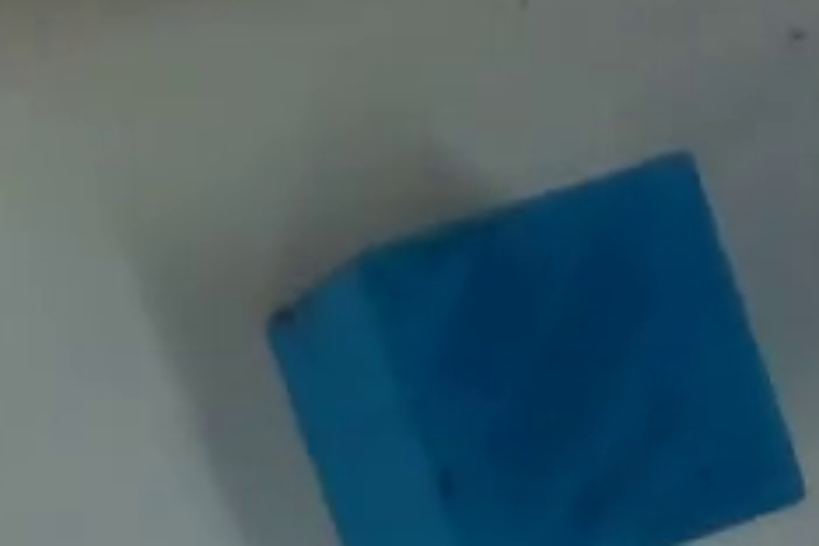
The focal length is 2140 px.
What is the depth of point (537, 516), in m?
0.272
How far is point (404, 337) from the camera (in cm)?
27.2
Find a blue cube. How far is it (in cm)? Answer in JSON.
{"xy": [533, 404], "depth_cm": 27.4}
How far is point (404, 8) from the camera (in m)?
0.328
